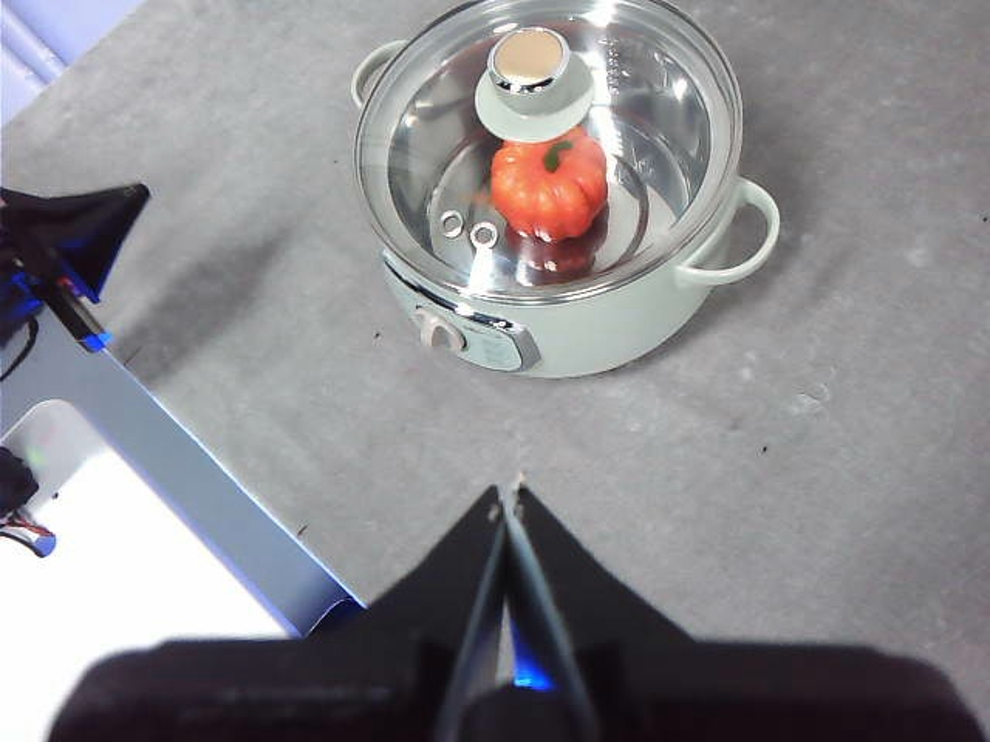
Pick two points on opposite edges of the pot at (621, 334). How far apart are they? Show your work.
Physical span ≈ 22.6 cm
Edge pixels: (377, 237), (741, 120)
Apparent span = sqrt((741 - 377)^2 + (237 - 120)^2) = 382 px
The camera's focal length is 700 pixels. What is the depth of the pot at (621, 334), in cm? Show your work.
Depth = focal length * physical span / apparent span = 700 * 22.6 / 382 = 41.4 cm
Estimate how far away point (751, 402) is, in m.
0.489
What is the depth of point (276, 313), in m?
0.576
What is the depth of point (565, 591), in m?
0.089
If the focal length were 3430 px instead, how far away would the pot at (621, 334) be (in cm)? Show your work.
Depth = focal length * physical span / apparent span = 3430 * 22.6 / 382 = 202.9 cm
